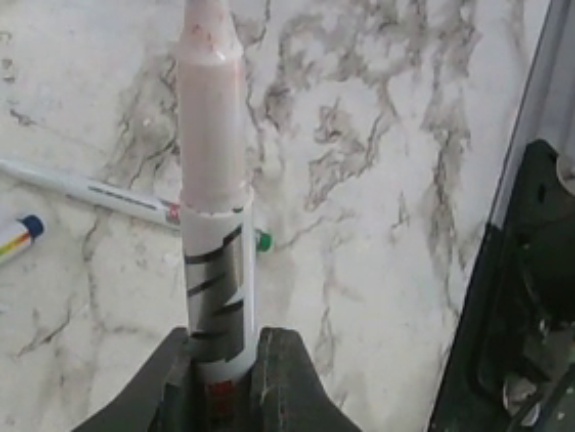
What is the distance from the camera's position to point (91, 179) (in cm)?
32.2

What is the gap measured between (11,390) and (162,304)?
0.07m

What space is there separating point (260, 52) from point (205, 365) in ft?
1.04

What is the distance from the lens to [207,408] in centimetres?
12.2

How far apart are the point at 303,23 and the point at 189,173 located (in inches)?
14.18

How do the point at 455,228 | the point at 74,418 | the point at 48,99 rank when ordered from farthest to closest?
the point at 455,228 > the point at 48,99 > the point at 74,418

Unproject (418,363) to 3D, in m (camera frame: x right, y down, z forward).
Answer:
(0.068, 0.077, 0.419)

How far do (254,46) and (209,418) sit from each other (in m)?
0.32

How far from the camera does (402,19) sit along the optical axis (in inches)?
19.91

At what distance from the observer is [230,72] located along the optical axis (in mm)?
93

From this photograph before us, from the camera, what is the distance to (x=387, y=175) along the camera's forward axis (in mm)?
451

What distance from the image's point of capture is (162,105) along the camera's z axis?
368 mm

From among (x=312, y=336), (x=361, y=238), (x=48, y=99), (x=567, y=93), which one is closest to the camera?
(x=48, y=99)

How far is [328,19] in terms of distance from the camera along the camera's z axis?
1.512 ft

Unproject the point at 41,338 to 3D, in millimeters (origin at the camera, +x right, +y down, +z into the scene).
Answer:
(-92, 46, 297)

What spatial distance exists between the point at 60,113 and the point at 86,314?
0.09 m

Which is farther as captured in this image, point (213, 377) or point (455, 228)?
point (455, 228)

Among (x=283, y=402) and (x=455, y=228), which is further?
(x=455, y=228)

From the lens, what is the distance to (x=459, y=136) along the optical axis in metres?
0.51

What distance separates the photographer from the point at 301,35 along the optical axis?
0.44 metres

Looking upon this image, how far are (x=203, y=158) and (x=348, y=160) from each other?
13.36 inches

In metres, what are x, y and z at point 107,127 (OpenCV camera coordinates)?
(-0.078, -0.038, 0.346)
